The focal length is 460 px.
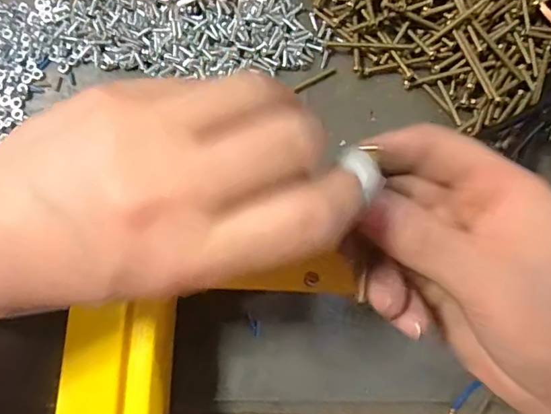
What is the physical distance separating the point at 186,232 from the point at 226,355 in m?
0.166

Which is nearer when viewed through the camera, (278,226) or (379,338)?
(278,226)

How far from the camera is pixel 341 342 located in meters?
0.279

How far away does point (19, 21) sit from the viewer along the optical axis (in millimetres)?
282

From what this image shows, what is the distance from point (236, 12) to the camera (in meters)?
0.295

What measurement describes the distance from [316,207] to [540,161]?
0.783 ft

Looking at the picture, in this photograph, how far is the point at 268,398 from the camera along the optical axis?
27.2cm

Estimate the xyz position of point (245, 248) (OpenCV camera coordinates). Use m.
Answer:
(-0.009, 0.011, 0.125)

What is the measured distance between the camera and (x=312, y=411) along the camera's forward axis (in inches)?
11.04

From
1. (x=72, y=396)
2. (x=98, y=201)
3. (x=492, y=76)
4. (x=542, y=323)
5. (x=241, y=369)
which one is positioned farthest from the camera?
(x=492, y=76)

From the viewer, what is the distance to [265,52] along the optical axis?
29.7 cm

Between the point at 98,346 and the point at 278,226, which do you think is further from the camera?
the point at 98,346

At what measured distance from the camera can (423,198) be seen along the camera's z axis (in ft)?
0.620

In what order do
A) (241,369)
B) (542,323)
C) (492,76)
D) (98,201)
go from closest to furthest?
(98,201), (542,323), (241,369), (492,76)

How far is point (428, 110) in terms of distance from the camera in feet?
1.015

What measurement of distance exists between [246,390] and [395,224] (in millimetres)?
152

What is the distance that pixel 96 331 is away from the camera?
0.702ft

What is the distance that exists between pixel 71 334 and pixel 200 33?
0.198 m

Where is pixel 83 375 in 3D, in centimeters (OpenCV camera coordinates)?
(-8.7, 7.6, 21.1)

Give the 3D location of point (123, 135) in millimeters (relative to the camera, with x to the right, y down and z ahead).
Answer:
(-42, -19, 121)

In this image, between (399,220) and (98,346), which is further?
(98,346)

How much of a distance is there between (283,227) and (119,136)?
0.051 meters

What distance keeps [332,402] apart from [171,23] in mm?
252
